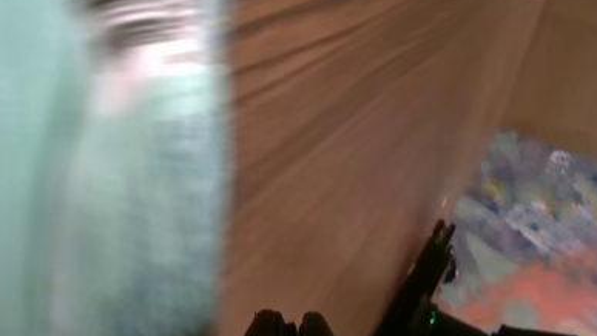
1. closest to cam between the surface at (x=73, y=36) and the surface at (x=401, y=225)?
The surface at (x=73, y=36).
2. Less than 20 inches between the lens and the surface at (x=332, y=309)? Yes or no?
Yes.
3. So how far is the surface at (x=401, y=225) from the surface at (x=73, y=36)? Use inches. No need to be exact. Say it as you would aloud.
Twelve inches.
4. Tell me the distance from the viewpoint to the surface at (x=111, y=219). Use inches. No need to be exact. Say it as you would aloud.
Three inches.
5. Tell me the distance between the camera and the surface at (x=102, y=211). Use inches. No need to be exact. Say it as you would aloud.
Three inches.
6. What's the depth of the surface at (x=162, y=144) in this frame? Use inches. No need to be exact. Say it as you would aloud.
Four inches.
7. Any idea how far the surface at (x=332, y=309) is from the surface at (x=426, y=194)? Use inches. No need to be exact. Say it as you would aloud.
Seven inches.
